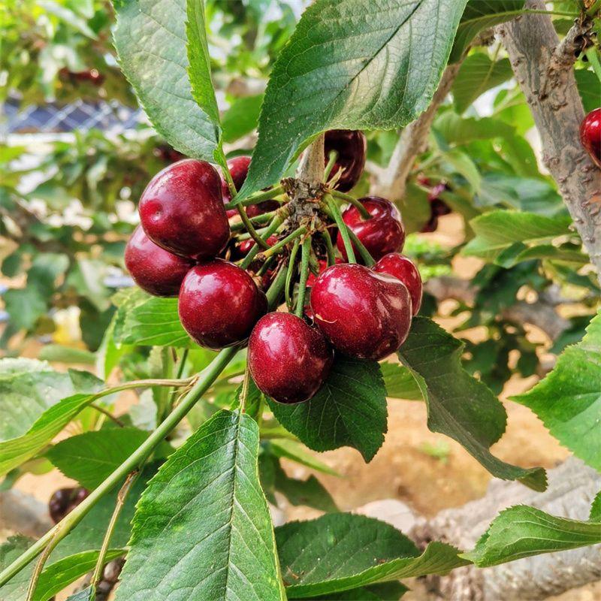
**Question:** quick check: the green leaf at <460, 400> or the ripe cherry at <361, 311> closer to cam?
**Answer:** the ripe cherry

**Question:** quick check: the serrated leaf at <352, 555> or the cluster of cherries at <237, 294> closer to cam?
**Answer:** the cluster of cherries

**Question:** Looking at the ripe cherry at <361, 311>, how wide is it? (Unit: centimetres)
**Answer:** 2.7 cm

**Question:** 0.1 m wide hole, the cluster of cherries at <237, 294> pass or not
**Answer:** yes

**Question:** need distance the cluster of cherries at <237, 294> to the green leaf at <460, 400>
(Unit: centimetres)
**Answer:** 7.7 cm

